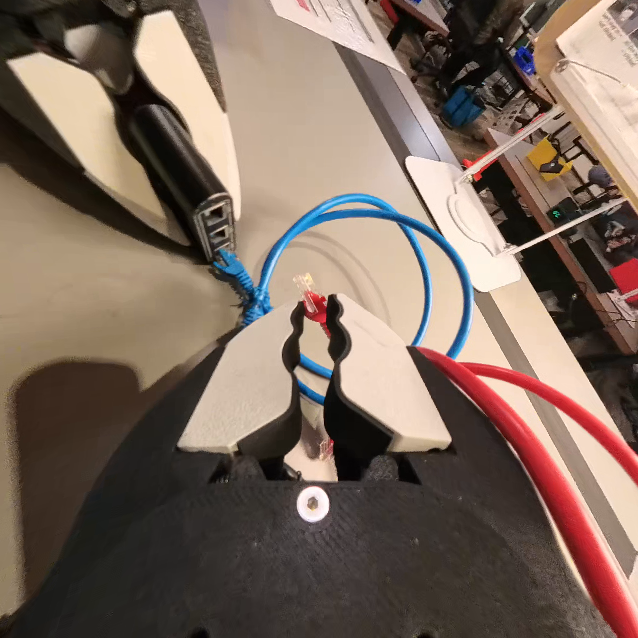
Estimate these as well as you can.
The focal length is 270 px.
Depth of the surface at (246,177) from the viewer?
That's 23.5 centimeters.
Please estimate how far the surface at (545,365) lies from the surface at (246,177).
roughly 44.3 centimeters
Give the depth of the surface at (450,72) relative to the camera.
The camera is 322.6 centimeters from the surface at (450,72).
What depth does the camera see the surface at (136,233) at?
The camera is 17.4 centimeters from the surface at (136,233).
Assess if the surface at (517,79) is at a larger distance from the camera than the surface at (522,221). Return a boolean.
true
